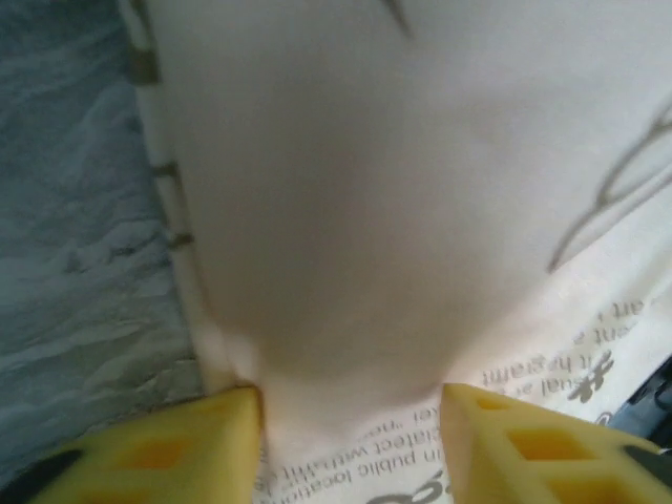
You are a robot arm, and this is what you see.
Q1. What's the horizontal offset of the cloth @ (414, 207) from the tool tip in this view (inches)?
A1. 0.5 in right

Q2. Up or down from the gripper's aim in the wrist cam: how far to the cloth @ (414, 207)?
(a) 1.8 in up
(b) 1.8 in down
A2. a

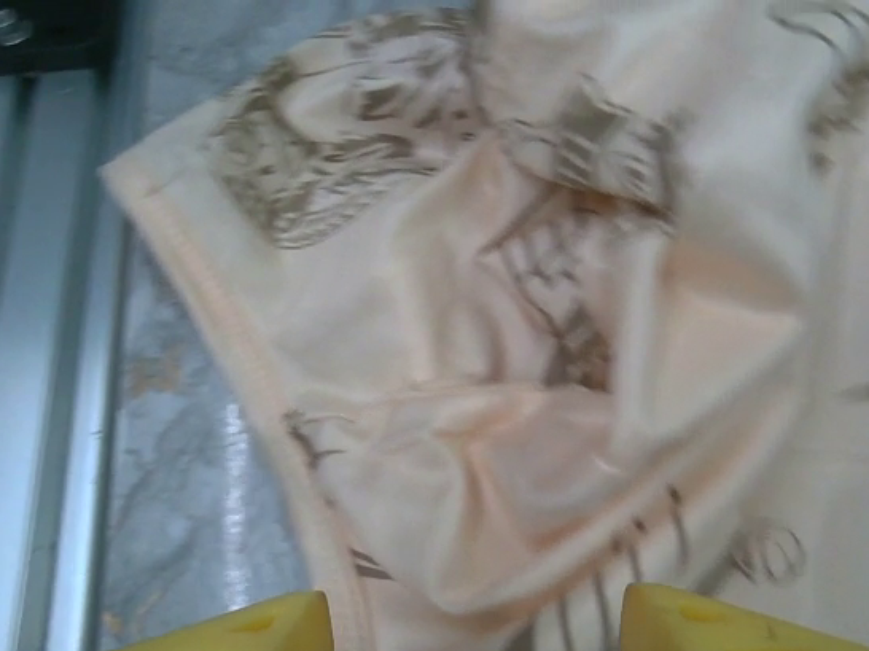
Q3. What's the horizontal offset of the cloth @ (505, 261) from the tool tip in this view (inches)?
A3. 0.4 in right

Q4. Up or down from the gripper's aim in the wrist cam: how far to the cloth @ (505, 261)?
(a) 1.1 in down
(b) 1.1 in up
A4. b

